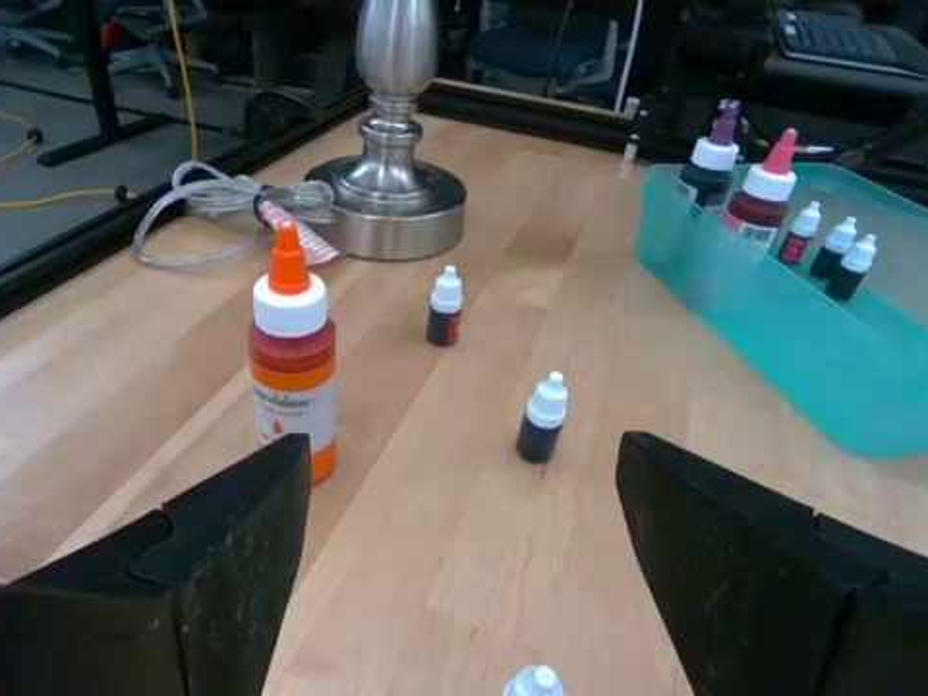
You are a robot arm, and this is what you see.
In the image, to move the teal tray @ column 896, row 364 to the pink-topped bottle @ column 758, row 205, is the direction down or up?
up
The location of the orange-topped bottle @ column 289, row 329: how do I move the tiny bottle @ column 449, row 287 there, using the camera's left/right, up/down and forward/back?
67 millimeters to the left, 29 millimeters down and 125 millimeters back
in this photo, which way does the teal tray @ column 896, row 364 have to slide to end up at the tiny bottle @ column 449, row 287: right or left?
left
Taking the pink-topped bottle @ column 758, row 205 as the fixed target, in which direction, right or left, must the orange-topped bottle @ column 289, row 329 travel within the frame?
right
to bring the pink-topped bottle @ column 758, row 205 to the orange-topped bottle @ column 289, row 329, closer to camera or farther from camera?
closer
